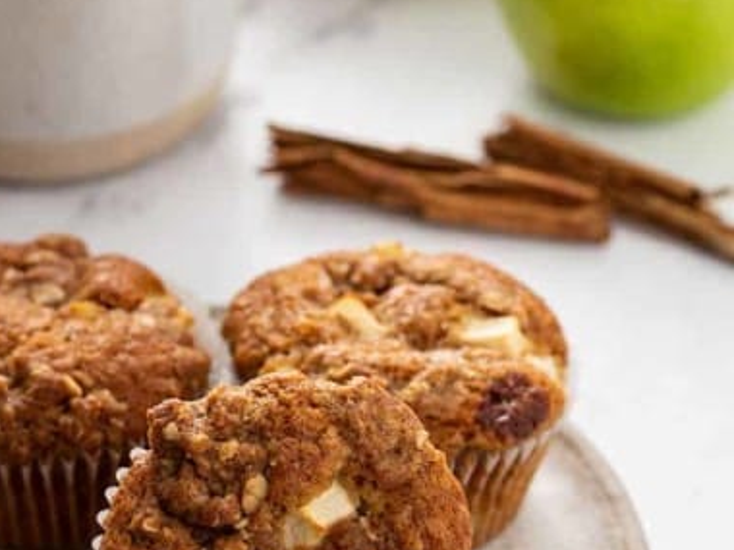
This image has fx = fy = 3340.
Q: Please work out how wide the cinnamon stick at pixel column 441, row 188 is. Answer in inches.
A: 0.6 in
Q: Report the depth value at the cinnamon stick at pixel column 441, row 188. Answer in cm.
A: 76.7 cm
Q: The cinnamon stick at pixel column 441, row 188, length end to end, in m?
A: 0.078 m
